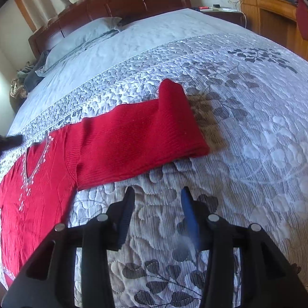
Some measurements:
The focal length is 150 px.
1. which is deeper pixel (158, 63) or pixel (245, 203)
Pixel (158, 63)
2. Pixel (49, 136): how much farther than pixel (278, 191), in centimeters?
Approx. 24.3 cm
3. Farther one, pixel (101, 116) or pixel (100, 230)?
Pixel (101, 116)
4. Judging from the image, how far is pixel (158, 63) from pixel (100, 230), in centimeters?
Approx. 38.0 cm
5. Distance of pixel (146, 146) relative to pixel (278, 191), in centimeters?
Approx. 17.2 cm
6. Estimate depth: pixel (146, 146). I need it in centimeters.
Approx. 19.0 cm
